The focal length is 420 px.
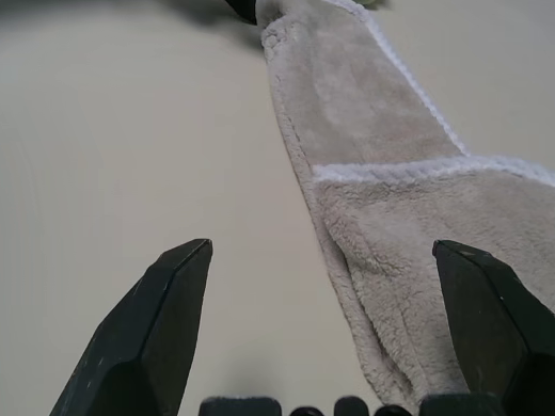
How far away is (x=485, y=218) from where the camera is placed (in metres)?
0.195

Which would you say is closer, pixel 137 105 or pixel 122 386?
pixel 122 386

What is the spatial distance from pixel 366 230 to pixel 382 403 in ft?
0.242

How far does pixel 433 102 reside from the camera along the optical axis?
0.333 m

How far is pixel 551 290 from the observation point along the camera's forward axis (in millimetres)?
168

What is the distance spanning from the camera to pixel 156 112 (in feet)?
0.904

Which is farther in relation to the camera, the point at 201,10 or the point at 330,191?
the point at 201,10

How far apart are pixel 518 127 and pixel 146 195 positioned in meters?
0.284

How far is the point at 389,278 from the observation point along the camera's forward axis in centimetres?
18.1

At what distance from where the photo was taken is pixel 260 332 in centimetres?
18.1

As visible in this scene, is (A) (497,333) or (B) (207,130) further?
(B) (207,130)

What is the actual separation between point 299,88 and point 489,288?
0.804ft

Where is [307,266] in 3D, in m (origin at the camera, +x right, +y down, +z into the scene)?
(0.015, 0.029, 0.209)

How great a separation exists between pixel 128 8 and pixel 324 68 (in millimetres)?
188

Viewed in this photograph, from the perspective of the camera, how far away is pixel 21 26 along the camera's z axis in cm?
32.8

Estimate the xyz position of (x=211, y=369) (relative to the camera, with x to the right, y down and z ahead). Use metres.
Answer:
(-0.026, 0.065, 0.167)

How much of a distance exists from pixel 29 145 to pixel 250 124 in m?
0.133

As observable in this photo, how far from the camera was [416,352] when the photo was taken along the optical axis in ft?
0.542

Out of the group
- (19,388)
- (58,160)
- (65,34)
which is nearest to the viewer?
(19,388)

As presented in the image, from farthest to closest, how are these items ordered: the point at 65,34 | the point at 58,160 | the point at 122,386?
the point at 65,34
the point at 58,160
the point at 122,386

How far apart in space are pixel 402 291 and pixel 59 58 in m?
0.286

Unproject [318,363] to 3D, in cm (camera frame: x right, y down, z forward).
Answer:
(1.8, 6.6, 17.5)

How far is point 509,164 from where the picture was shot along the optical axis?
21.1 cm
